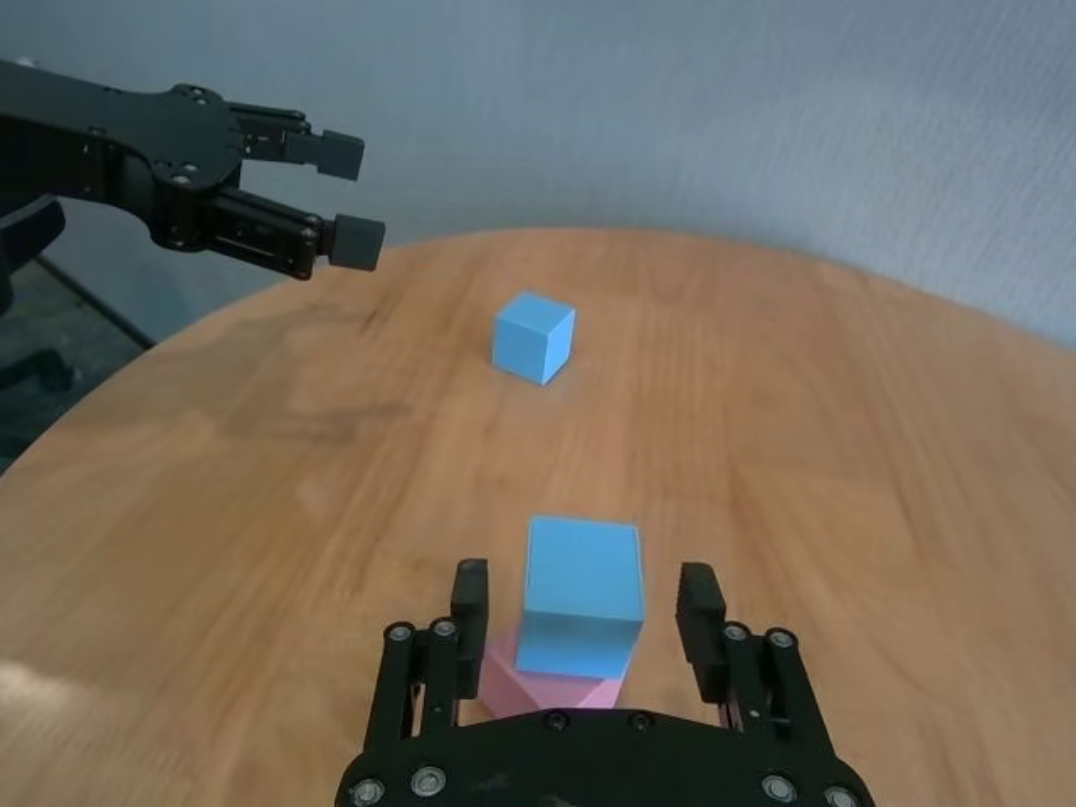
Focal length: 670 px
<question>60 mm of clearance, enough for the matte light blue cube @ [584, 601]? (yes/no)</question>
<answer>Yes</answer>
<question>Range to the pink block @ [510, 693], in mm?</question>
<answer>Somewhere near 183 mm.</answer>
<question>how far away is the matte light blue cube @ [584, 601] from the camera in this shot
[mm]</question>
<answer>Depth: 160 mm.</answer>
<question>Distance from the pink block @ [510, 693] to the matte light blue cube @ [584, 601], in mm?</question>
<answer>I get 44 mm.</answer>
